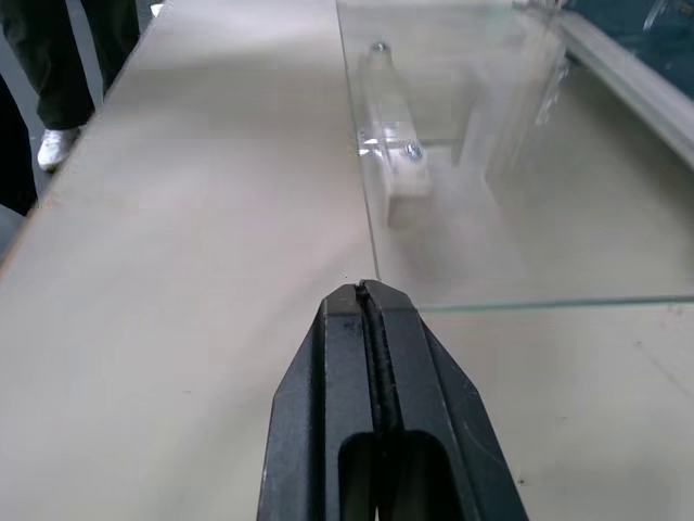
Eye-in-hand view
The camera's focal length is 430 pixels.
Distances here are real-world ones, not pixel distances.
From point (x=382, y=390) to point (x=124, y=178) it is 18.3 centimetres.
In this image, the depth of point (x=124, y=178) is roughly 20.0 centimetres.
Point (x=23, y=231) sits 17.4 centimetres from the camera.
